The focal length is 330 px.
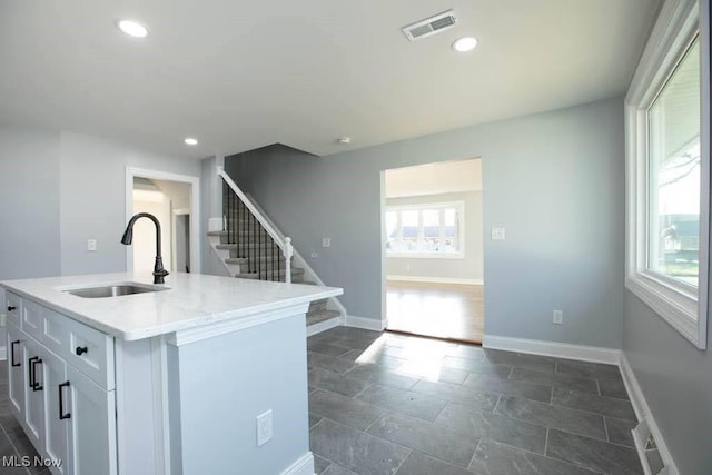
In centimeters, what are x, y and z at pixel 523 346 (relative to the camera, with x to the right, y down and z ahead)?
(165, 107, 328)

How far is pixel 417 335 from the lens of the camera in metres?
3.90

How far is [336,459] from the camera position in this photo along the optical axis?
175cm

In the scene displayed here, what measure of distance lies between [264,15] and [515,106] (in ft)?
7.42

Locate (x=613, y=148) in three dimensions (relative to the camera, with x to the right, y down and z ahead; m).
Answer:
(2.19, -0.76, 2.83)

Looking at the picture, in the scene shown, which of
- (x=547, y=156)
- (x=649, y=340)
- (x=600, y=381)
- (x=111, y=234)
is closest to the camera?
(x=649, y=340)

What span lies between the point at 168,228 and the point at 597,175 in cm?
659

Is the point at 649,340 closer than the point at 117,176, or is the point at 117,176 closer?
the point at 649,340

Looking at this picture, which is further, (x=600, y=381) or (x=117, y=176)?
(x=117, y=176)

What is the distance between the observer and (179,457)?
1123mm

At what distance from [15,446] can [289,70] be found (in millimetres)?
2748

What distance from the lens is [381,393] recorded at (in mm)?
2484

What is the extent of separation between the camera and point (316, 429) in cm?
203

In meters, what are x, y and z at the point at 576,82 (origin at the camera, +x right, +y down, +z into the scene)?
(1.67, -1.17, 2.52)

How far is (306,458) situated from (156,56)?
2.44m

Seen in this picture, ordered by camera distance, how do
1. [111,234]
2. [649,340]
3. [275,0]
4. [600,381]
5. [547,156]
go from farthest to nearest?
[111,234] > [547,156] > [600,381] > [649,340] > [275,0]

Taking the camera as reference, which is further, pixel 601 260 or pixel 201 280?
pixel 601 260

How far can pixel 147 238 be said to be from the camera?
7957 mm

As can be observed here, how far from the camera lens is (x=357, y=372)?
113 inches

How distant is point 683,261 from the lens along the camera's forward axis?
167cm

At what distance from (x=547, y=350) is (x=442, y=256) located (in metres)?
5.76

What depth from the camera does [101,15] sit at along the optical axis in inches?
66.8

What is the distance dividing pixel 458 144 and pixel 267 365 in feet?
9.94
